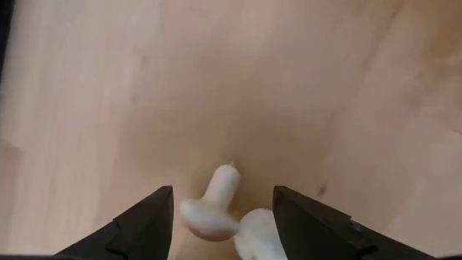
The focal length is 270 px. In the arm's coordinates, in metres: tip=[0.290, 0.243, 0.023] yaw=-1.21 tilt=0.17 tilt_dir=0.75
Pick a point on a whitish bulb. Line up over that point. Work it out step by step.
Whitish bulb: at (262, 248)
Where the gripper would land: (225, 189)
Offset right in the picture ~ 0.016 m
Offset up in the picture ~ -0.024 m
Picture right, in the arm's axes = (cos(yaw), sin(yaw)) = (cos(-1.21), sin(-1.21)) = (0.353, -0.936)
Picture up, in the arm's axes = (-sin(yaw), cos(yaw)) = (0.936, 0.353)
Move = offset right * picture right + offset up * picture up = 0.016 * (0.353, -0.936) + (-0.024) * (0.936, 0.353) = (-0.017, -0.023) m
New position = tip + move = (0.290, 0.243) + (-0.017, -0.023) = (0.273, 0.220) m
Distance to move = sqrt((-0.017)**2 + (-0.023)**2) = 0.029 m
Lined up to begin with (within 0.02 m)? 0.029 >= 0.02, so no
